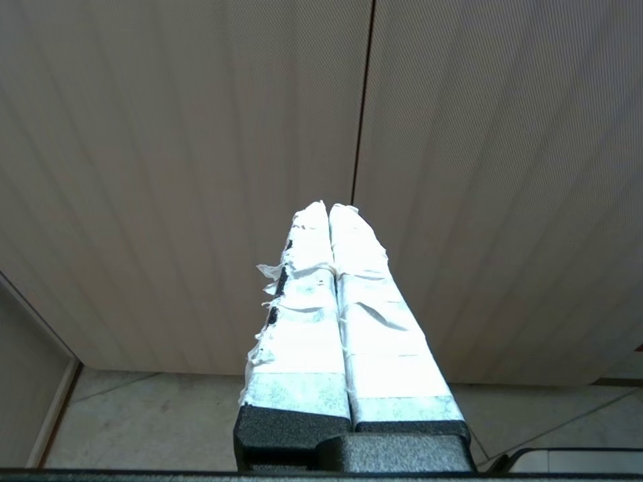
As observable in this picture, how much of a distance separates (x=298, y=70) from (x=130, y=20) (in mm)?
116

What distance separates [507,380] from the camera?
0.725 metres

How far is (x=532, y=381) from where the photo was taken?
727mm

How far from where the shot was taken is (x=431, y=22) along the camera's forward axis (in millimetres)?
289

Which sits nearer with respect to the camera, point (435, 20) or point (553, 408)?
point (435, 20)

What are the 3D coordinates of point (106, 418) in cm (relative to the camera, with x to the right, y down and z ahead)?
(-36.8, 30.2, 71.8)

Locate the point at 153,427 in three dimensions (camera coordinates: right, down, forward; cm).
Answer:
(-28.3, 31.3, 71.1)

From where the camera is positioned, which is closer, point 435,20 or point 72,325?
point 435,20

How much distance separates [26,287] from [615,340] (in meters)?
0.783

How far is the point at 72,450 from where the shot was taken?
681 mm

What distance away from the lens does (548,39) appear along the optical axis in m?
0.299

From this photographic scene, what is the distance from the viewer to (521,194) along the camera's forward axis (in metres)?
0.407

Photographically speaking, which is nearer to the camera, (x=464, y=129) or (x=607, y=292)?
(x=464, y=129)

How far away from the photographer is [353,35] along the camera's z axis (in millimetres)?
293

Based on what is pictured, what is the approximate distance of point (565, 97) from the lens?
332 millimetres

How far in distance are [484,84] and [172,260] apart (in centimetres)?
35.2

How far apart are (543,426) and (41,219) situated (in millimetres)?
794

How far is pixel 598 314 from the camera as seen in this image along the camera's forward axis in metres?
0.567

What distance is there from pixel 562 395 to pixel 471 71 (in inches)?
26.57

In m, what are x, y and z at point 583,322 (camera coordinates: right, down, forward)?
(0.333, 0.104, 0.579)

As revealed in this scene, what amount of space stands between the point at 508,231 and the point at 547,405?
0.473 meters

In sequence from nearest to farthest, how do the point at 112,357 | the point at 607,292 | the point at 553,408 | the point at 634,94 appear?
the point at 634,94
the point at 607,292
the point at 112,357
the point at 553,408

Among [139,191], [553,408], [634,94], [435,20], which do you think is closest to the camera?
[435,20]
